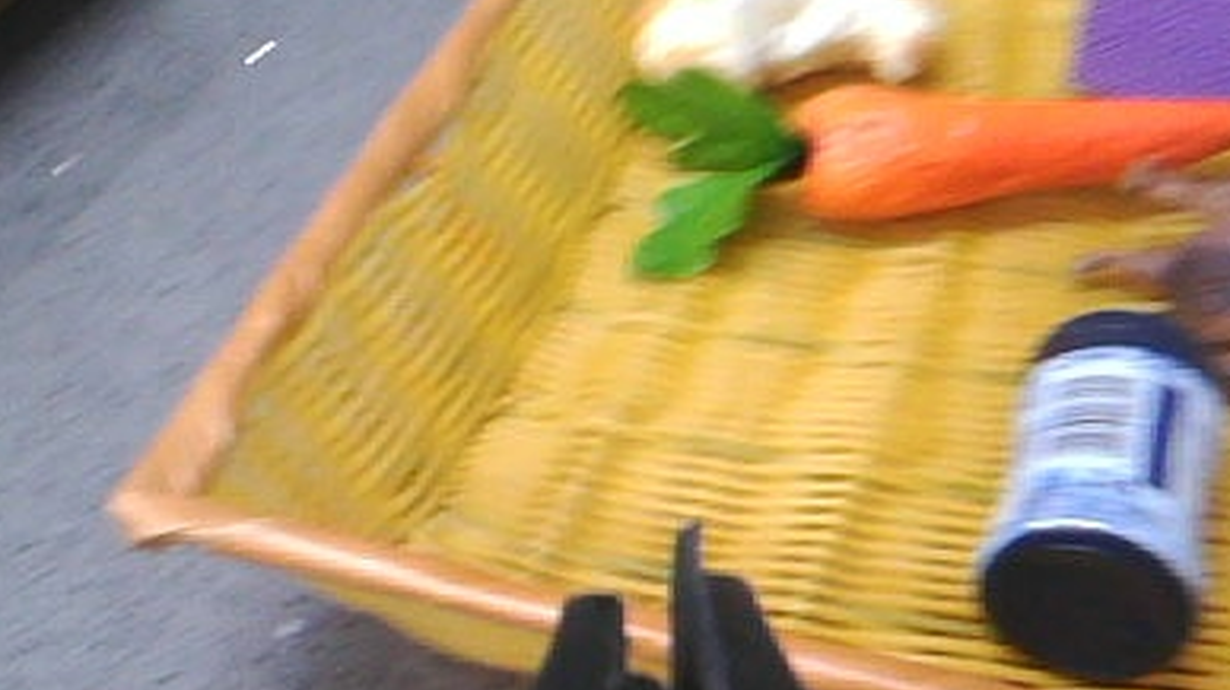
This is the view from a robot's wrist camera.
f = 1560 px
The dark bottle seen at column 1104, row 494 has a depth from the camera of 32.9 cm.
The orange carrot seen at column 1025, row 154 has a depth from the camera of 45.5 cm.
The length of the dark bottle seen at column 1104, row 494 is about 8.7 cm.
